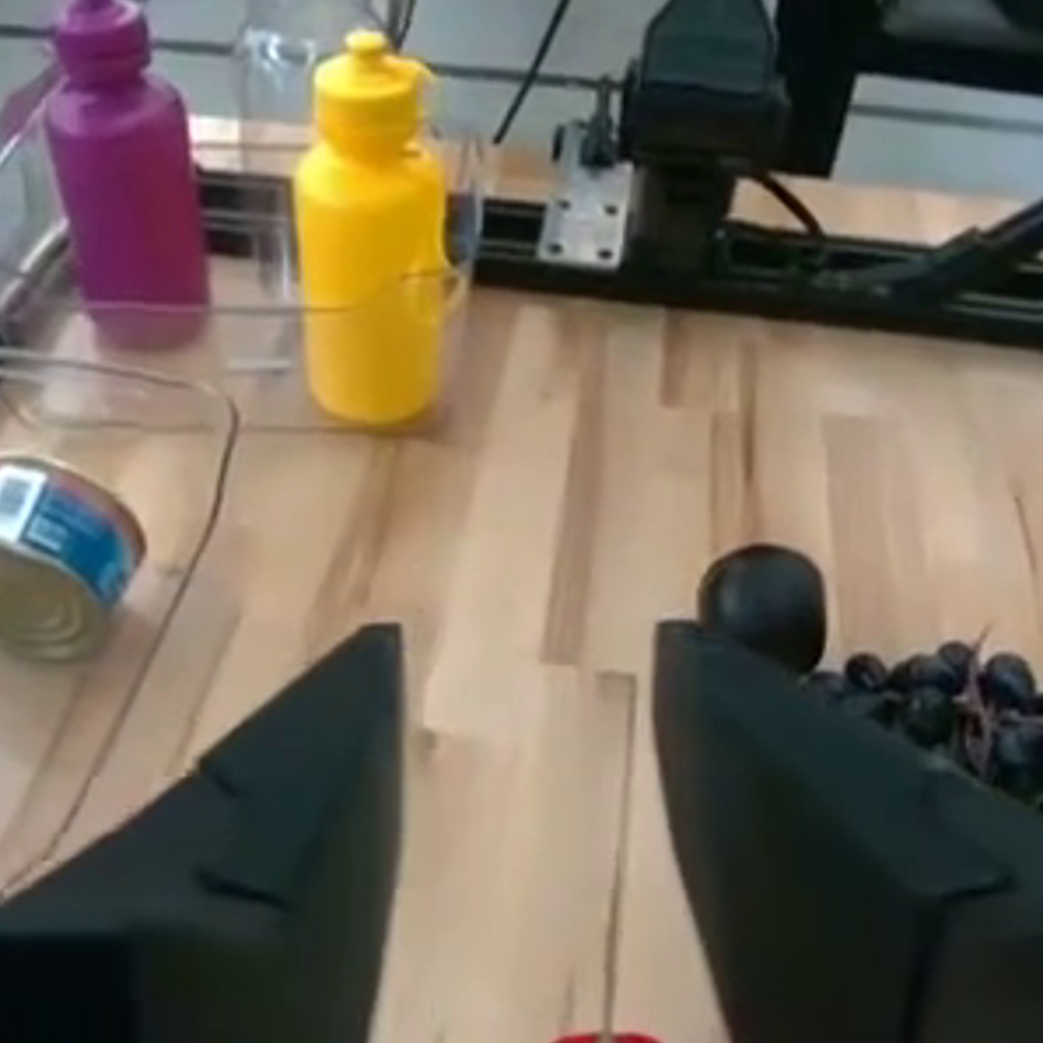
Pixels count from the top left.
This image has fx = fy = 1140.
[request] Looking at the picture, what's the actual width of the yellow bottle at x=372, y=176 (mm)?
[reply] 67
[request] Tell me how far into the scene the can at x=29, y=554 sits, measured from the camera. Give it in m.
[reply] 0.430
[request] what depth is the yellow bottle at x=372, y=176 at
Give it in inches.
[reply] 20.2
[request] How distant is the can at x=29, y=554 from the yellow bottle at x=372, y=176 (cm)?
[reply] 22.3
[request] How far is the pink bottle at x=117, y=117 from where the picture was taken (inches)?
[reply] 22.2
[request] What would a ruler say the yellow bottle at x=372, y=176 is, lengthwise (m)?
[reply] 0.193
